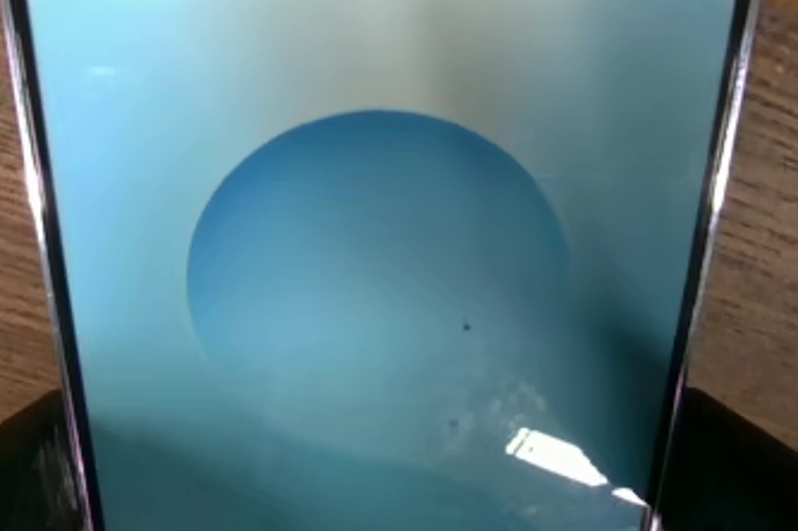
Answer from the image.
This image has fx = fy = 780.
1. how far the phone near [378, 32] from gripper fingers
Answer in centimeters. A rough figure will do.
5 cm
